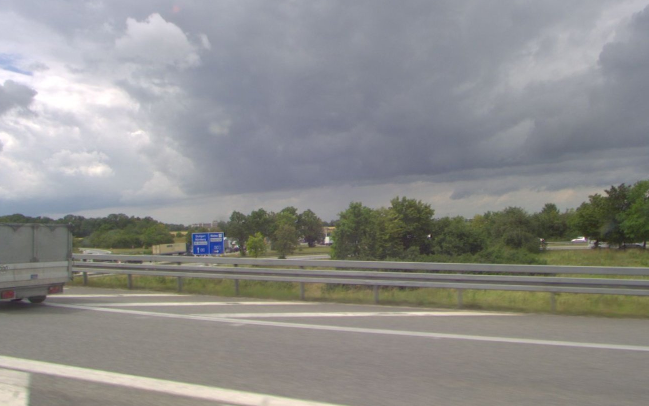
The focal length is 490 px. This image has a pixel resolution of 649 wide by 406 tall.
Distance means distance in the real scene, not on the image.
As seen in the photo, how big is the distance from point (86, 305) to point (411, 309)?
23.7 feet

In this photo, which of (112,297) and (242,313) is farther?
(112,297)

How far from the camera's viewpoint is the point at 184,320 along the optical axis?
8.93m

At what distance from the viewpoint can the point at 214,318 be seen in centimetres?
911

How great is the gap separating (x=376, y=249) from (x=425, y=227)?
28.0 ft

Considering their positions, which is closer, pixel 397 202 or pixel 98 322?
pixel 98 322

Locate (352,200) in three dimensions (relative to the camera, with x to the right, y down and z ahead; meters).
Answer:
(3.68, -0.24, 63.15)

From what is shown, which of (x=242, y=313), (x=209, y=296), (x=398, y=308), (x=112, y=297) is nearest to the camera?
(x=242, y=313)

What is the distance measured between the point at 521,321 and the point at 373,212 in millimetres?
52823

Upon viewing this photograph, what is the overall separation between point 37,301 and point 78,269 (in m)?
1.58

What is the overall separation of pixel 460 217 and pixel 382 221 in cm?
1233

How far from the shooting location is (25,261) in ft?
32.5

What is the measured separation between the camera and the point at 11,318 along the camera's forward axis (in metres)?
9.10

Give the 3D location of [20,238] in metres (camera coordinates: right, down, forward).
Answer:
(-5.99, 0.67, 9.85)

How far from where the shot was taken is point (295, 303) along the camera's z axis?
11.4m

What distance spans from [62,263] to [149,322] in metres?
3.29

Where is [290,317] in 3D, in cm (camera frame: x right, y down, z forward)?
(-65, 209, 927)

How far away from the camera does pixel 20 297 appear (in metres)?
9.84

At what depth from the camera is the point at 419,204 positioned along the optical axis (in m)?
67.9

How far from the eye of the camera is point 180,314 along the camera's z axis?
31.6ft

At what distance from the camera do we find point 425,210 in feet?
220

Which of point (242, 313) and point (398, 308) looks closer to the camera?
point (242, 313)

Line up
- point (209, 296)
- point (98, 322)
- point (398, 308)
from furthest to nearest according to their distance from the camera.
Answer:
point (209, 296) → point (398, 308) → point (98, 322)
